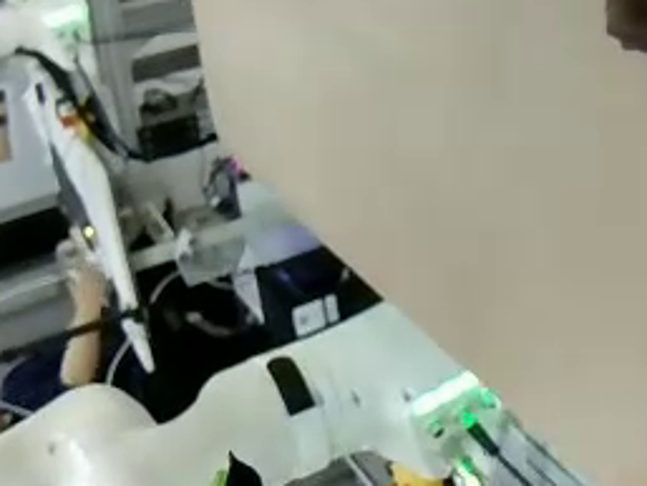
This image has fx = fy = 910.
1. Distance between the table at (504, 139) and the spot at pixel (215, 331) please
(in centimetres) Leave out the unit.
251.4
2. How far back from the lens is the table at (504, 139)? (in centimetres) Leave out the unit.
42.9
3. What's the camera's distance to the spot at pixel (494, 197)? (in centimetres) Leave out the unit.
45.6
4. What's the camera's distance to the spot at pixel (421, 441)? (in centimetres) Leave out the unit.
80.2
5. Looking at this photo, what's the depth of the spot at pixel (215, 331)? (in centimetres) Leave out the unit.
288.5
